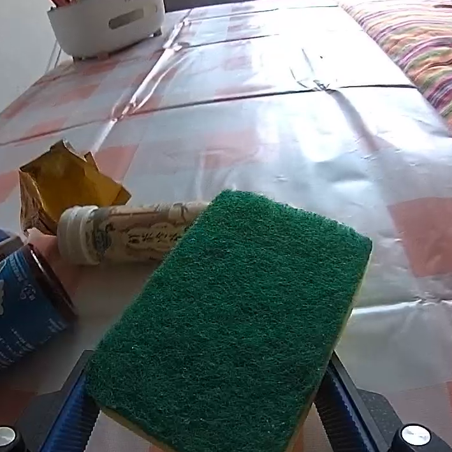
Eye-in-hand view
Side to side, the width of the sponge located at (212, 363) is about 5.6 centimetres.
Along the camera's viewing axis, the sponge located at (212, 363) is 9.8 centimetres out.
